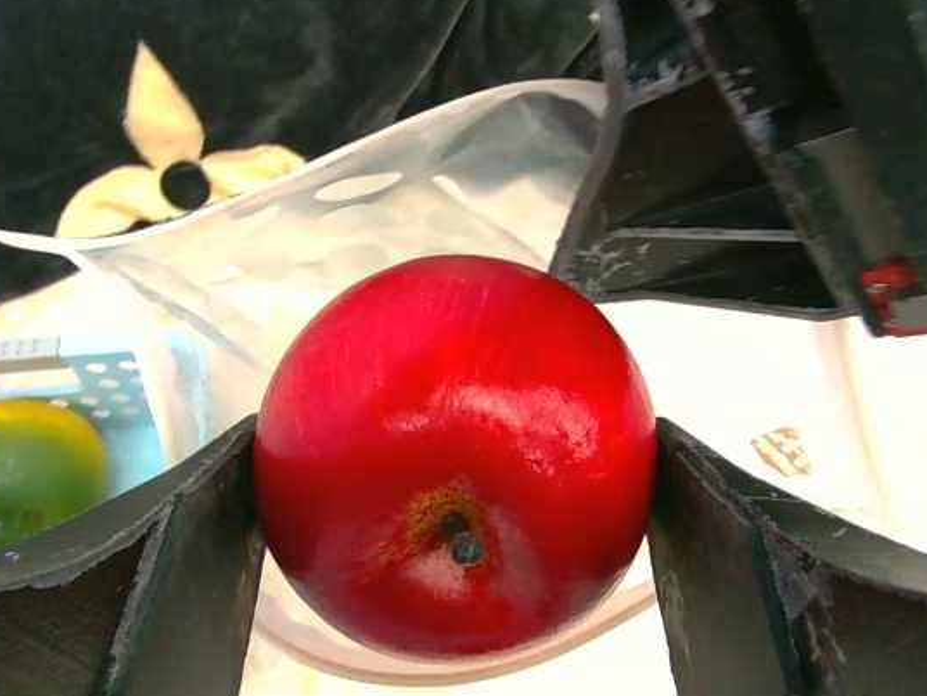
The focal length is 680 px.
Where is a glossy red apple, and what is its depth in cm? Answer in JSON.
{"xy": [457, 452], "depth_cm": 10.5}
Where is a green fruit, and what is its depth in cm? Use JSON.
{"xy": [7, 470], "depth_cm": 29.4}
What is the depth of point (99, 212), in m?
0.406
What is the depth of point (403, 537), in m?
0.108
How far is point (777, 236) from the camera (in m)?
0.131
